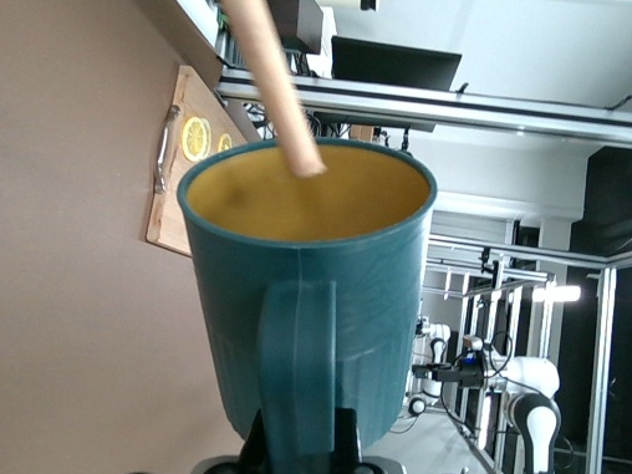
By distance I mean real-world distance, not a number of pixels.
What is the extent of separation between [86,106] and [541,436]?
1037 millimetres

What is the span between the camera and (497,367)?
1.06 meters

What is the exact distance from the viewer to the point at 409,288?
0.468 feet

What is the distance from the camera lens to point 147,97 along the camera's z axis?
1.898ft

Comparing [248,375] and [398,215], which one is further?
[398,215]

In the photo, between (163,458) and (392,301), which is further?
(163,458)

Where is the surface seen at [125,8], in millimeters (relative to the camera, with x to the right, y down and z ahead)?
(-199, -238, 515)

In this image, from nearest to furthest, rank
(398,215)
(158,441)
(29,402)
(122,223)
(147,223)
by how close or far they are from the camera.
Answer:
1. (398,215)
2. (29,402)
3. (122,223)
4. (147,223)
5. (158,441)

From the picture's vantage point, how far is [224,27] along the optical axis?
76.6 cm

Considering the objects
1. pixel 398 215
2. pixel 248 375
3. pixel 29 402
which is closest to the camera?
pixel 248 375

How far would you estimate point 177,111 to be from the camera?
637 millimetres

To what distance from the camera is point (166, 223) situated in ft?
2.08

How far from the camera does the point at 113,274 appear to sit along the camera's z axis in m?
0.55

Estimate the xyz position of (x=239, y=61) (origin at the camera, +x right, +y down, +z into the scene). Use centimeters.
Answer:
(-12.1, -27.8, 77.9)

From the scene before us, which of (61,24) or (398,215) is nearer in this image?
(398,215)

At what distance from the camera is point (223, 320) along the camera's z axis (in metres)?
0.14

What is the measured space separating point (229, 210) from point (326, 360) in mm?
82

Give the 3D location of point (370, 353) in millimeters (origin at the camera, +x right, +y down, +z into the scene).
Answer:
(16, 35, 141)

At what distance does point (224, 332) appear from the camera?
0.14 m

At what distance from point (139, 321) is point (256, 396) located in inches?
20.42

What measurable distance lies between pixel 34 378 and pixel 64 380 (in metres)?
0.04

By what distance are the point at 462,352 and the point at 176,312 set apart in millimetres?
712

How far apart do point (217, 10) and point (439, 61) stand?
67.7 centimetres
